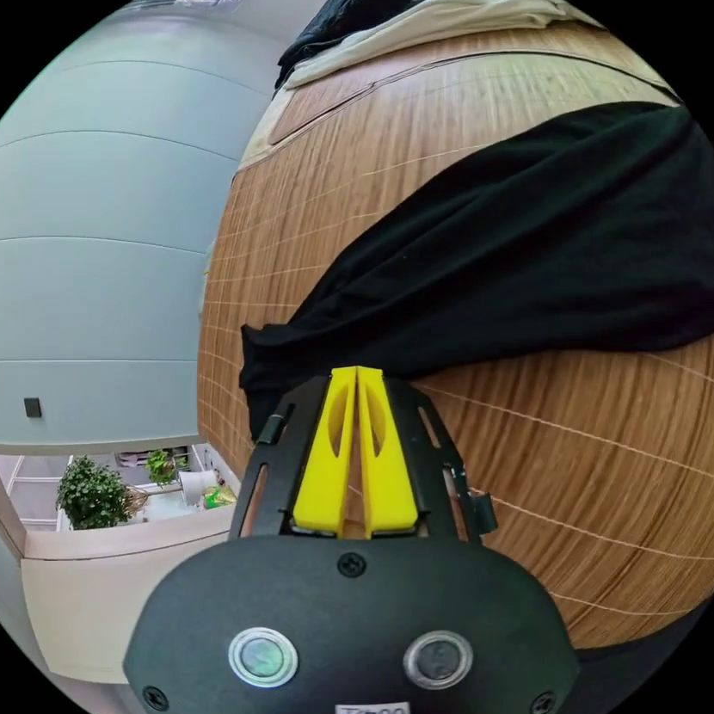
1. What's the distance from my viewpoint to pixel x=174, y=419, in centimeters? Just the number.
126.0
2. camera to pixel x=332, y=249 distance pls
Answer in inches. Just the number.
13.3
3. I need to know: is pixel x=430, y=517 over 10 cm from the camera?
No
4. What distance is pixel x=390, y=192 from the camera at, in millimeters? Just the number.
273
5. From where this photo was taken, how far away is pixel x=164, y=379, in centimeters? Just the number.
118.7
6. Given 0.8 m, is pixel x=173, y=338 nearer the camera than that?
No
